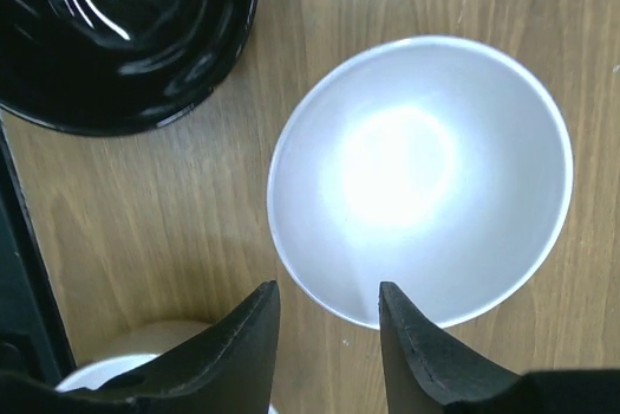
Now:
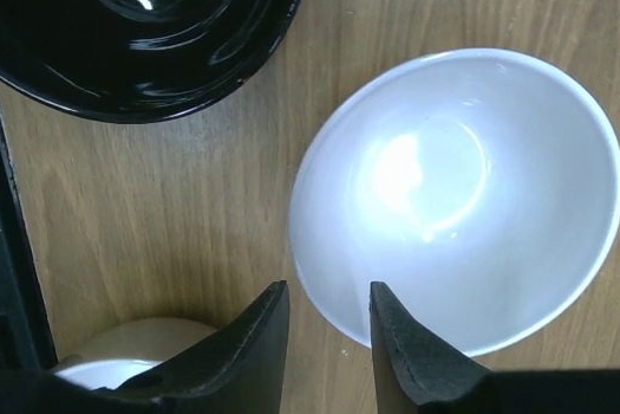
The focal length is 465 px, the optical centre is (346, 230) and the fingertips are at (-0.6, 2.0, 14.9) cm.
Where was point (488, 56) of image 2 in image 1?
[435, 43]
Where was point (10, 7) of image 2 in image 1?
[7, 47]
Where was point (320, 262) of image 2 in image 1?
[308, 256]
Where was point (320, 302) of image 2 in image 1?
[317, 295]
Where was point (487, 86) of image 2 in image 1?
[440, 74]
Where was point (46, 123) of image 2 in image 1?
[50, 151]
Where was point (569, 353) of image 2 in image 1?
[563, 324]
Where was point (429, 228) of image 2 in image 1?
[407, 214]
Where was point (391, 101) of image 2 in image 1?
[355, 97]
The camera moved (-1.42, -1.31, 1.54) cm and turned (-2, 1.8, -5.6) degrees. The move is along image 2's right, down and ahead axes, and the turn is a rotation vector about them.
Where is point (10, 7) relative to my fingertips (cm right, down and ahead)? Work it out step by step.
In image 1: (7, 47)
Lens distortion: small
Corrected for the turn = (7, 47) rotated by (2, -1.8, 5.6) degrees = (0, -11)
Parallax in y = -11 − 7 = -18 px
Pixels from centre = -11 − 230 = -241 px
Depth = (focal length × move down − pixels from centre × move ahead) ÷ parallax = (465 × (-1.31) − (-241) × 1.54) ÷ (-18) = (-609.15 − (-371.14)) ÷ (-18) = -238.01 ÷ (-18) = 13.2 cm
Right of the camera ≈ -9.7 cm
Down from the camera ≈ -6.4 cm
From the fingertips = (right, down, depth) − fingertips = (-9.7, -6.4, 13.2) − (-0.6, 2.0, 14.9) = (-9.1, -8.4, -1.7) cm
Is that point where the fingertips would close? no
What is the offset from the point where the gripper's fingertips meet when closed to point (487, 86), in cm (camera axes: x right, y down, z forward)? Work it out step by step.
In image 1: (440, 74)
Lens distortion: small
Corrected for the turn = (440, 74) rotated by (2, -1.8, 5.6) degrees = (442, 66)
Parallax in x = 442 − 487 = -45 px
Pixels from centre = 442 − 346 = 96 px
Depth = (focal length × move right − pixels from centre × move ahead) ÷ parallax = (465 × (-1.42) − 96 × 1.54) ÷ (-45) = (-660.3 − 147.84) ÷ (-45) = -808.14 ÷ (-45) = 18.0 cm
Right of the camera = (x − centre x) × depth ÷ focal length = (487 − 346) × 18.0 ÷ 465 = 5.5 cm
Down from the camera = (y − centre y) × depth ÷ focal length = (86 − 230) × 18.0 ÷ 465 = -5.6 cm
From the fingertips = (right, down, depth) − fingertips = (5.5, -5.6, 18.0) − (-0.6, 2.0, 14.9) = (6.1, -7.6, 3.1) cm
Is that point where the fingertips would close? no
